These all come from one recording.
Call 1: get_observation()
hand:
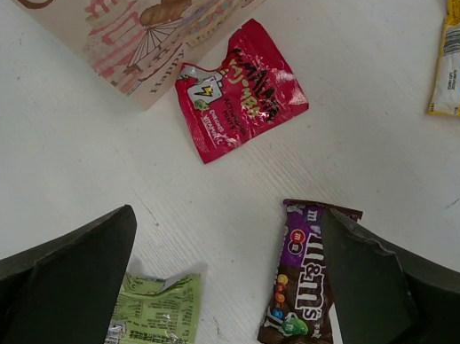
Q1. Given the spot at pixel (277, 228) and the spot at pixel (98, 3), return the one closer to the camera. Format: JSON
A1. {"result": "spot at pixel (98, 3)"}

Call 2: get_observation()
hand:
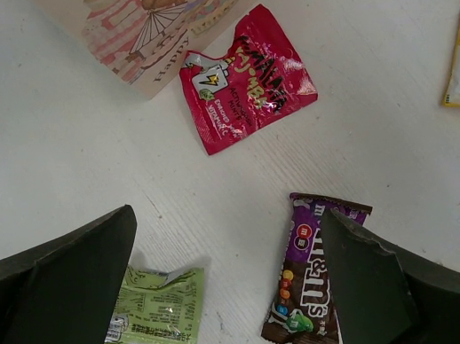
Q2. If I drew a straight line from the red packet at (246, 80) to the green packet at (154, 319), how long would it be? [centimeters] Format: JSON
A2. {"result_cm": 21.3}

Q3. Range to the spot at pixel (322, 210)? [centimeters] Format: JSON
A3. {"result_cm": 26.4}

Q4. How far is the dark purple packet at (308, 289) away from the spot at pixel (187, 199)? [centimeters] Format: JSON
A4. {"result_cm": 12.2}

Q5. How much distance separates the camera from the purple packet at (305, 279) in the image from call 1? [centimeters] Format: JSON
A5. {"result_cm": 27.6}

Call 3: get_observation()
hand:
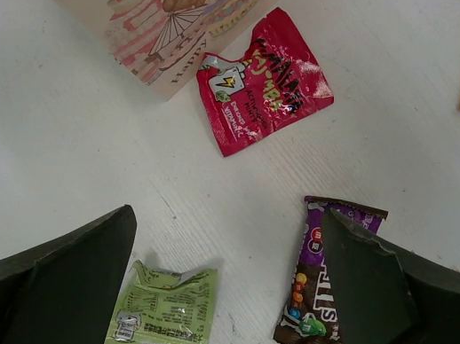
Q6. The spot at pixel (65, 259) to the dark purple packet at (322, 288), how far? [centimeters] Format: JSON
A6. {"result_cm": 21.6}

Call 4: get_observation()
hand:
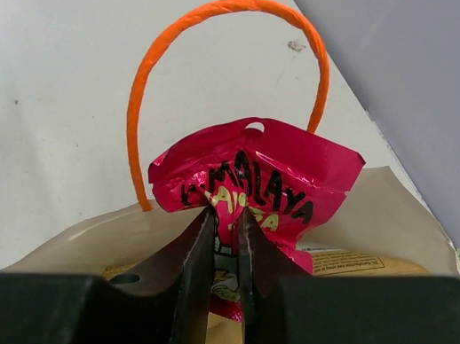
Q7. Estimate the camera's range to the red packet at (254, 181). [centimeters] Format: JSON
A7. {"result_cm": 13.7}

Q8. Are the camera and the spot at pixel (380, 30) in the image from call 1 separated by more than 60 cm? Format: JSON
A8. {"result": false}

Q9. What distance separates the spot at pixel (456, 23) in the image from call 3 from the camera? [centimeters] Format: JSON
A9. {"result_cm": 28.4}

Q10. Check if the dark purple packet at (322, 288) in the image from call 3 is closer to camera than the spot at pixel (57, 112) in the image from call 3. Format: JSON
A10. {"result": true}

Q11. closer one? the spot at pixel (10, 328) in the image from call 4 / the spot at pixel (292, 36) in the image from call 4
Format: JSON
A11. {"result": "spot at pixel (10, 328) in the image from call 4"}

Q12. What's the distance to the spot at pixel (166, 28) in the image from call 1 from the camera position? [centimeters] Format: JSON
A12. {"result_cm": 22.4}

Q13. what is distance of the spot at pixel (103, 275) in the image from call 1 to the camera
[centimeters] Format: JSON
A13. {"result_cm": 11.8}

